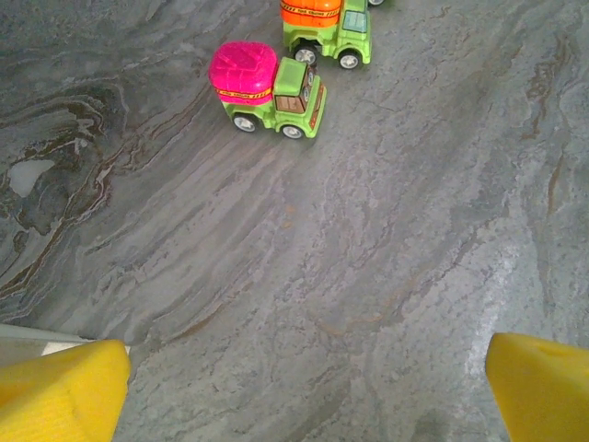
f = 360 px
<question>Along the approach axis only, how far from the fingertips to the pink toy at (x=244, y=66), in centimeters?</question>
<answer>About 9.5 centimeters.</answer>
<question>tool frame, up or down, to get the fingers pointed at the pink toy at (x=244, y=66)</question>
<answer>Up.</answer>
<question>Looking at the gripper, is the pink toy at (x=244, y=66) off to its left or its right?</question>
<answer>Left.</answer>
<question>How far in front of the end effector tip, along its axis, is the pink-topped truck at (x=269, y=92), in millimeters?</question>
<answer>About 97 millimeters.</answer>
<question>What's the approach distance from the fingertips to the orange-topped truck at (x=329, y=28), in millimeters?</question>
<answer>About 131 millimeters.</answer>
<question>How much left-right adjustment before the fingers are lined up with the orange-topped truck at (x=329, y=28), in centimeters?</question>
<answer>Right: 1.2 centimeters.</answer>
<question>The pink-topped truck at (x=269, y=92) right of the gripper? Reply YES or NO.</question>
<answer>NO.</answer>
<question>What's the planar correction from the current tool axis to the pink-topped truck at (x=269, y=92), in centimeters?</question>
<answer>Left: 1.5 centimeters, up: 5.5 centimeters.</answer>
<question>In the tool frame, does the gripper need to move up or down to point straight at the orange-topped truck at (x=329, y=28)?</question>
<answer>Up.</answer>
